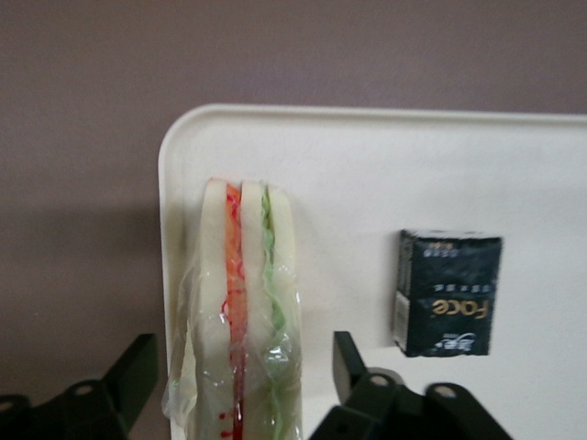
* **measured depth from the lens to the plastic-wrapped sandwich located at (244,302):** 16 cm
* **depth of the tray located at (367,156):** 22 cm
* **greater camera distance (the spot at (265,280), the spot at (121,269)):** the spot at (121,269)
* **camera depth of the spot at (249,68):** 21 cm
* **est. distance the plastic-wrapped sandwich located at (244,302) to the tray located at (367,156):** 12 cm
